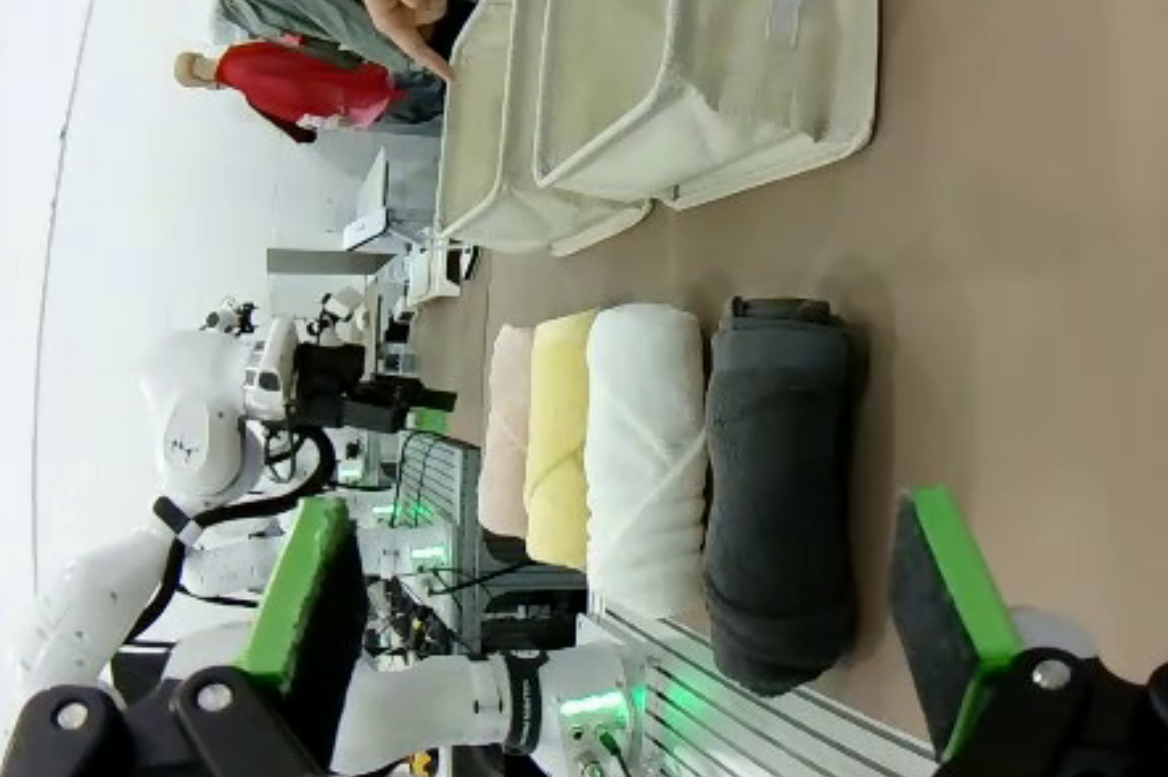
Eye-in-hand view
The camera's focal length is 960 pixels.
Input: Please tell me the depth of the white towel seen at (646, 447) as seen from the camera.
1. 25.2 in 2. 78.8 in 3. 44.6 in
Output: 1.
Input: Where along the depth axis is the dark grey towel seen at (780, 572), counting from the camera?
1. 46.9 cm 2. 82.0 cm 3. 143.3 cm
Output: 1.
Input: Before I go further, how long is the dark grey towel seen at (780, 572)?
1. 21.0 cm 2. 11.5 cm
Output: 1.
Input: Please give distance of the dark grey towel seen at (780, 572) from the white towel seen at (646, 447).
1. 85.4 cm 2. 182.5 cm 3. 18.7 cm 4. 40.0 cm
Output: 3.
